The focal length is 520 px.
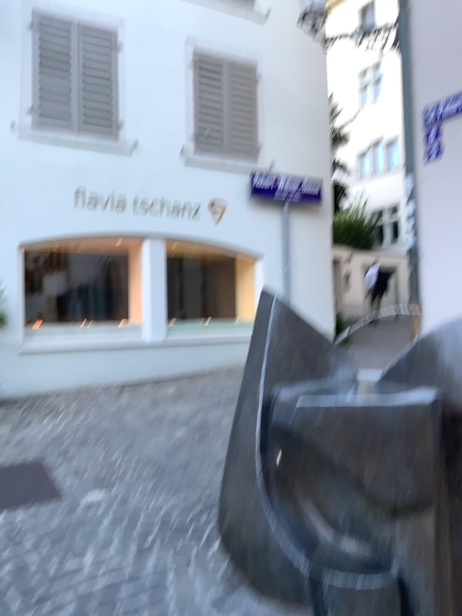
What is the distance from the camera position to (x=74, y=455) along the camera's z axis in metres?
3.73

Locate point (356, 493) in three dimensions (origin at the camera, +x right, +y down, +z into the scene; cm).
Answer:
(40, 61, 162)

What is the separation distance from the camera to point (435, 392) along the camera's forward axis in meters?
1.71

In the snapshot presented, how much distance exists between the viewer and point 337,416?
182 cm

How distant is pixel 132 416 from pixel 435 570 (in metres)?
3.09

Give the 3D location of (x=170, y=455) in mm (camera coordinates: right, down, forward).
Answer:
(-417, 1082, 3631)

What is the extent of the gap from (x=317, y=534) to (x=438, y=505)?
15.9 inches

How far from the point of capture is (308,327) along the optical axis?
7.29ft

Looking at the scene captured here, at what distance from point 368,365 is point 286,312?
40cm

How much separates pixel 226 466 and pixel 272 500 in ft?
0.79

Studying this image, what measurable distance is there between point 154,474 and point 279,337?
68.5 inches

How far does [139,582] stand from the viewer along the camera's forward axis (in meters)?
2.21

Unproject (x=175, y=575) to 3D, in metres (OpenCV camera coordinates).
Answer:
(-0.23, 1.18, 2.22)

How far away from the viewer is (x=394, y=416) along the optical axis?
5.39ft

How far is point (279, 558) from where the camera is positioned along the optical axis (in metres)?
1.90

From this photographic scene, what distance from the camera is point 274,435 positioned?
197 cm

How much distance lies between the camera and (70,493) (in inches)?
125

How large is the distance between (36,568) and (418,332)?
6.49ft
